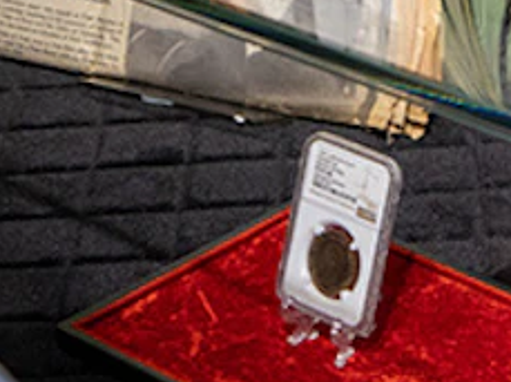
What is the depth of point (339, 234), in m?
0.98
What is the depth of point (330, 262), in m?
0.99
